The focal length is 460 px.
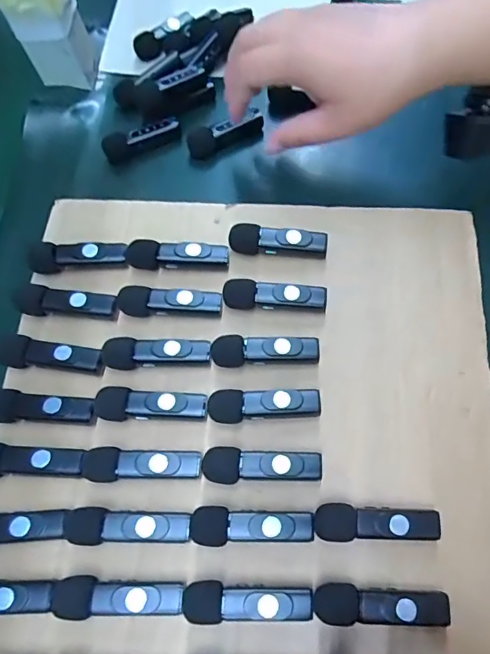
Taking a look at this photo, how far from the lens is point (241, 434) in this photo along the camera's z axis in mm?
265

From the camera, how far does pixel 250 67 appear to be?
1.001 feet

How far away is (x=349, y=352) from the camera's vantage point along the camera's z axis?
0.282 meters

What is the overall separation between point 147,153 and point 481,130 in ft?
0.841

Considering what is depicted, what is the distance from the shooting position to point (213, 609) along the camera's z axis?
21.7 cm

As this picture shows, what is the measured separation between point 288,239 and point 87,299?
13.3 cm

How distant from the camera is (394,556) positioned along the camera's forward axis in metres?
0.231

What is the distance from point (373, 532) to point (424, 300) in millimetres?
148

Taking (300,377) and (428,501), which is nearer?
(428,501)

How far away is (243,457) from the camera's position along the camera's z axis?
0.248 m

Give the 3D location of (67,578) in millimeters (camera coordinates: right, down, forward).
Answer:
(-90, 130, 233)

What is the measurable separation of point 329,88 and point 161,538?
0.279 m

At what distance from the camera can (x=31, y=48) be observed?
15.75 inches

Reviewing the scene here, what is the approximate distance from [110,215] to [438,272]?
22.7cm

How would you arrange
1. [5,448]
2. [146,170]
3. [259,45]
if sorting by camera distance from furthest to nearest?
[146,170] > [259,45] > [5,448]

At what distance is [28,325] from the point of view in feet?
0.999

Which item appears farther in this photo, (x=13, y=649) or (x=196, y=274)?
(x=196, y=274)

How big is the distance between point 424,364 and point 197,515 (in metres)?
0.160

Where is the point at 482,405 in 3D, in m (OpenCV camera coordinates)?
(0.141, 0.047, 0.257)

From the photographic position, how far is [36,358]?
284 millimetres

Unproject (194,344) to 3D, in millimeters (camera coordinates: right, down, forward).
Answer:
(-30, 12, 281)

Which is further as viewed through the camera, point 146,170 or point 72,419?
point 146,170

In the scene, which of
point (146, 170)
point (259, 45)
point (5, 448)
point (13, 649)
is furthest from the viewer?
point (146, 170)
